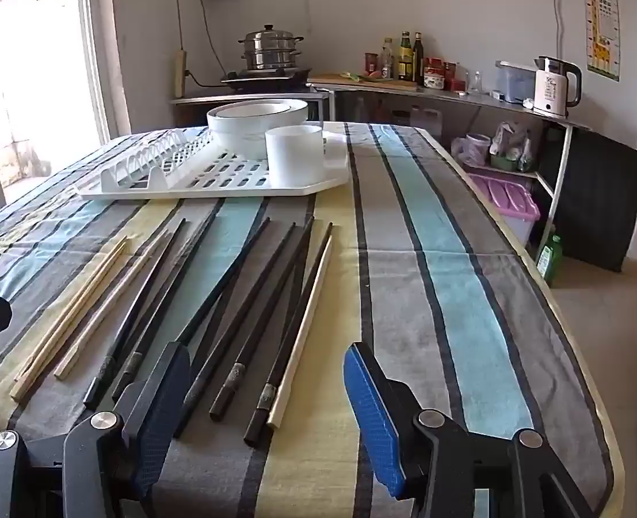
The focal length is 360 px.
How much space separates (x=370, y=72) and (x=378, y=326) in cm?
159.6

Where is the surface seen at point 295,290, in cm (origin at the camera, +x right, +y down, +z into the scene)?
(-1.7, 2.3, 26.0)

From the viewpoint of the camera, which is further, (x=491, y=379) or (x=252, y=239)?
(x=252, y=239)

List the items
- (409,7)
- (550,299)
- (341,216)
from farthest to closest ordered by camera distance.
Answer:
(409,7) > (341,216) > (550,299)

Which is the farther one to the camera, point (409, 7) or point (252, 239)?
point (409, 7)

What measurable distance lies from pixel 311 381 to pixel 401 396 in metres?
0.110

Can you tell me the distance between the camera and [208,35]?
150.1cm

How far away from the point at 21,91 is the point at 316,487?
3.053m

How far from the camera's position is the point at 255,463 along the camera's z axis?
14.7cm

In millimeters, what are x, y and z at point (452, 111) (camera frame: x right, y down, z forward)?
(665, -698, 1519)

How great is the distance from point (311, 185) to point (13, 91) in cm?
283.8

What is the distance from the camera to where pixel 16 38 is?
1.489 meters

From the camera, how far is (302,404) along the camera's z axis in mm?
179

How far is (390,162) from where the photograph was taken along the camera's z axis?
1.677 ft

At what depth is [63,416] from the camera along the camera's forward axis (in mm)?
149

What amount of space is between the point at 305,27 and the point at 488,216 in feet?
5.206

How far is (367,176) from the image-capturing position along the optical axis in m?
0.457

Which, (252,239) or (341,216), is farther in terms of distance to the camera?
(341,216)

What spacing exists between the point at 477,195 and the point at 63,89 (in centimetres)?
170.5

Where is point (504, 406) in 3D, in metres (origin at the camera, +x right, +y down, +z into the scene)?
(0.111, 0.083, 0.173)

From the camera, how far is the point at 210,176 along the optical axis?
0.446 m

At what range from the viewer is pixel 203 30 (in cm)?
145.9

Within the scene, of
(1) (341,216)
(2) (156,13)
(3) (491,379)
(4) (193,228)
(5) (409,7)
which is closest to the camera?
(3) (491,379)
